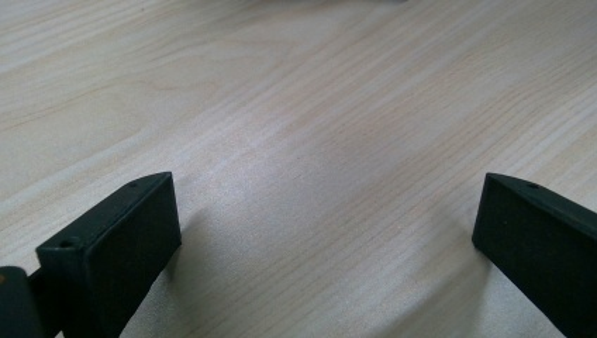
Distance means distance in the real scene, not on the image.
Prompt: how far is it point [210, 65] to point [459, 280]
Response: 14.4 cm

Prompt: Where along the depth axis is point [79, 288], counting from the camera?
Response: 6.1 cm

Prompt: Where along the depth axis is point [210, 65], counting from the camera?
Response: 15.2 cm

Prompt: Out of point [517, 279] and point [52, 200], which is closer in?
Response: point [517, 279]

